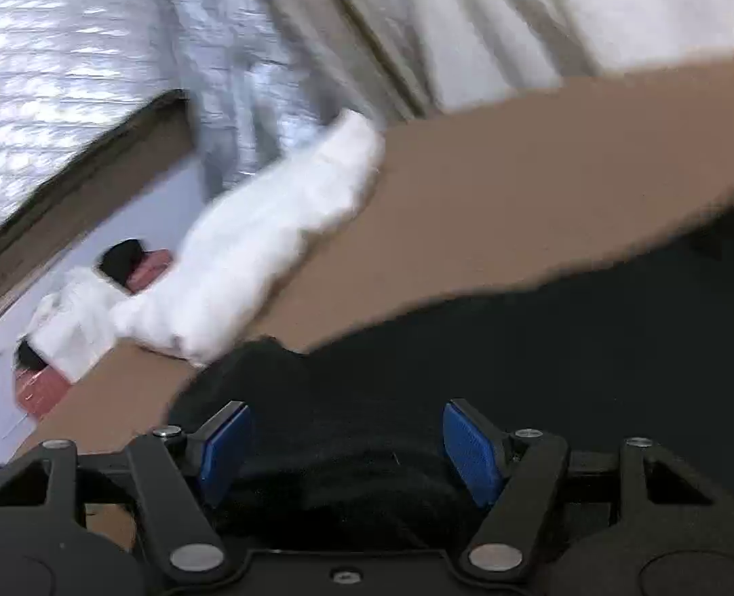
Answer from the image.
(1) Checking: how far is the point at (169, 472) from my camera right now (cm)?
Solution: The depth is 8.0 cm.
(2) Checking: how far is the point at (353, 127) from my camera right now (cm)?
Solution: The depth is 65.3 cm.
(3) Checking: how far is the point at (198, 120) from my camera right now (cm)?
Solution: The depth is 122.5 cm.
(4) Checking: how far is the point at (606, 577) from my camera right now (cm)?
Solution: The depth is 5.1 cm.
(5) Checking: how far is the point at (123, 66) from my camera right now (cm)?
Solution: The depth is 98.1 cm.
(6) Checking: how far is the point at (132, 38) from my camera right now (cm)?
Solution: The depth is 99.8 cm.
